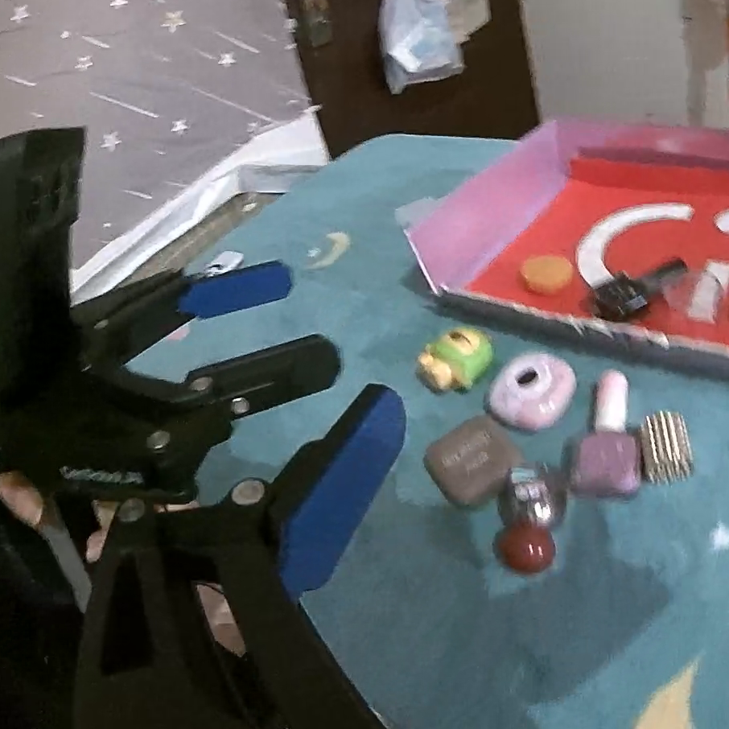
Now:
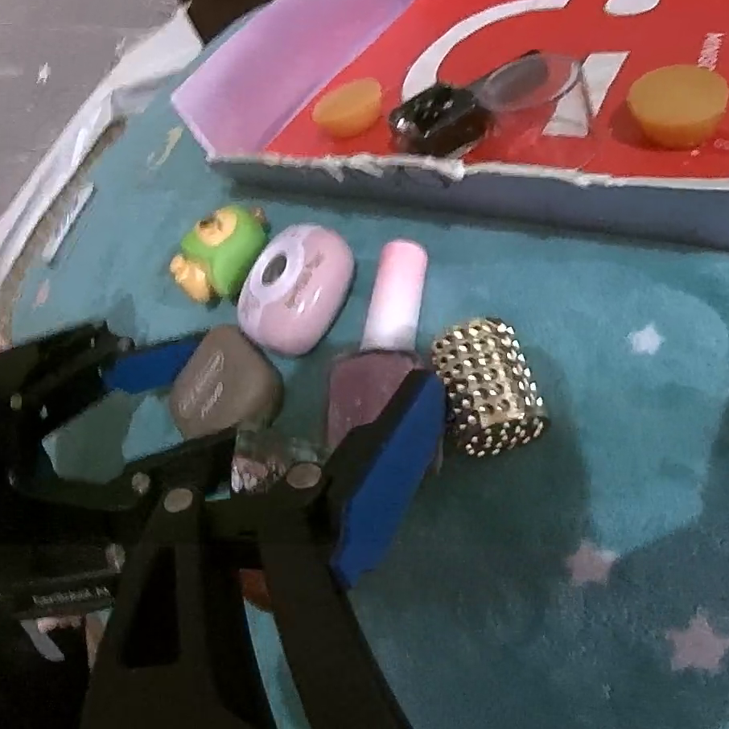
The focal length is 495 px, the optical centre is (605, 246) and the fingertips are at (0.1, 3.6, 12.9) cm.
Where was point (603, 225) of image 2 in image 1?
[728, 375]
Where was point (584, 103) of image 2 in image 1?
[710, 299]
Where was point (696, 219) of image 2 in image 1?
out of view
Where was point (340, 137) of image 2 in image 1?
[540, 293]
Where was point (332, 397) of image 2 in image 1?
[582, 457]
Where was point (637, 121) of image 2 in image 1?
out of view
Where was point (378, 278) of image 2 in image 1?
[600, 392]
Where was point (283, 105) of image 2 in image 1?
[480, 254]
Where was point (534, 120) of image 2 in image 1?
[680, 306]
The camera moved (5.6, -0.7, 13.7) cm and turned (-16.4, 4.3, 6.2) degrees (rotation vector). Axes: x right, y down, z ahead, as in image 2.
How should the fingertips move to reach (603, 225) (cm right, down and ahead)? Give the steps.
Same point in image 1: (728, 375)
Lens distortion: too large to triangulate
Depth ≈ 15.5 cm
Right of the camera = (x - centre x) * depth / focal length = (603 - 605) * 15.5 / 495 = -0.1 cm
Down from the camera = (y - centre y) * depth / focal length = (225 - 246) * 15.5 / 495 = -0.7 cm
Offset = (right, down, depth) - fingertips = (-0.1, -0.7, 15.5) - (0.1, 3.6, 12.9) = (-0.2, -4.3, 2.6) cm
Between the fingers? no
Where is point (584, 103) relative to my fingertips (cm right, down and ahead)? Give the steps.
Same point in image 1: (710, 299)
Lens distortion: too large to triangulate
Depth ≈ 17.1 cm
Right of the camera ≈ -0.7 cm
Down from the camera ≈ -5.1 cm
Offset = (right, down, depth) - fingertips = (-0.7, -5.1, 17.1) - (0.1, 3.6, 12.9) = (-0.8, -8.7, 4.2) cm
Between the fingers? no
